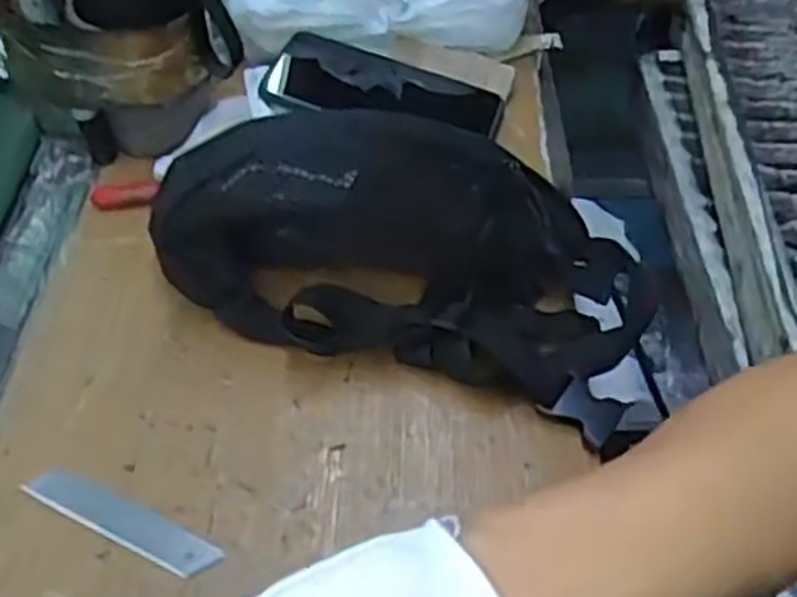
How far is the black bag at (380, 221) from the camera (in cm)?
52.4
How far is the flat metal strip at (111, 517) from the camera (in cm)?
43.2
